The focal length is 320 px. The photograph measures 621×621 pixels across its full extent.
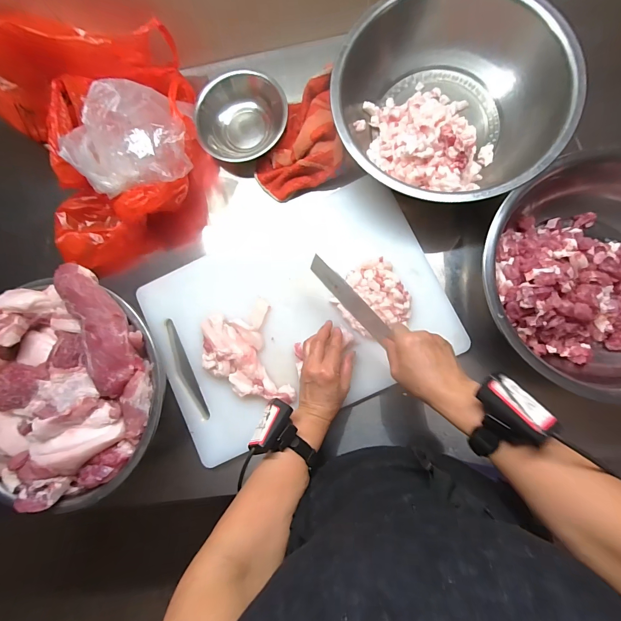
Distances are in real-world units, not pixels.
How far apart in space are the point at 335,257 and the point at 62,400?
0.454 m

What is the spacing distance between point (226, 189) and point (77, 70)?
11.47 inches

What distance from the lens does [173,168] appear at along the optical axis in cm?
50.1

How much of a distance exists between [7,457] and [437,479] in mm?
582

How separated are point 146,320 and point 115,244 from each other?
0.139 metres

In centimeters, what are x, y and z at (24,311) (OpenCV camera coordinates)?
(-41.0, 0.2, 46.6)

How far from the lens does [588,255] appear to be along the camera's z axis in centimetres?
47.2

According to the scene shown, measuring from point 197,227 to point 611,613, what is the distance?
2.253 ft

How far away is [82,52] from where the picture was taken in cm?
50.9

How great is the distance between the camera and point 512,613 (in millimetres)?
168

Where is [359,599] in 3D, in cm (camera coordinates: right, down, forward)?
(2.7, 16.2, 18.2)

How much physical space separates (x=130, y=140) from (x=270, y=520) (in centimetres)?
50.4

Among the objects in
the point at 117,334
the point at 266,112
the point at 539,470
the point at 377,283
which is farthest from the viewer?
the point at 266,112

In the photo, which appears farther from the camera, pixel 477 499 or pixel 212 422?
pixel 212 422

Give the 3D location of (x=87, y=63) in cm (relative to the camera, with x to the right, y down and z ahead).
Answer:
(-35.6, -39.5, 51.9)

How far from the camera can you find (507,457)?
326 millimetres

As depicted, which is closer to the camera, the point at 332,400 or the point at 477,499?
the point at 477,499

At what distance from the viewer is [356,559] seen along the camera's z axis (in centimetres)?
20.0

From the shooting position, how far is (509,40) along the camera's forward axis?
1.651 ft

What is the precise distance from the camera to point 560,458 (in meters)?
0.299

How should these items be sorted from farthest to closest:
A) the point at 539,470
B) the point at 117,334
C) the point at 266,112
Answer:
the point at 266,112 → the point at 117,334 → the point at 539,470

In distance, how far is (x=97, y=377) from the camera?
0.448 metres
